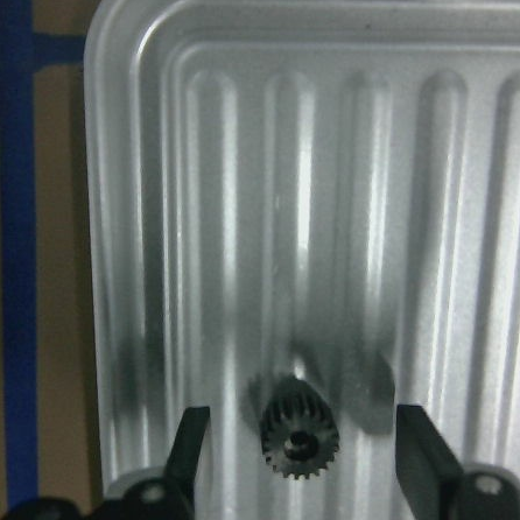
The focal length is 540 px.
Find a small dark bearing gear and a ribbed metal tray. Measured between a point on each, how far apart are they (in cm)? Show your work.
Small dark bearing gear: pixel (300, 437), depth: about 15.5 cm
Ribbed metal tray: pixel (362, 164), depth: about 14.8 cm
Difference across the image: about 7.9 cm
Depth difference = 15.5 - 14.8 = 0.7 cm
Straight-line distance = sqrt(difference across the image^2 + depth difference^2) = sqrt(7.9^2 + 0.7^2) = 7.9 cm
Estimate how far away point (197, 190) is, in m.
0.150
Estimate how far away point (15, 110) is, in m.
0.148
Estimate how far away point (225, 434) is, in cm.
16.5
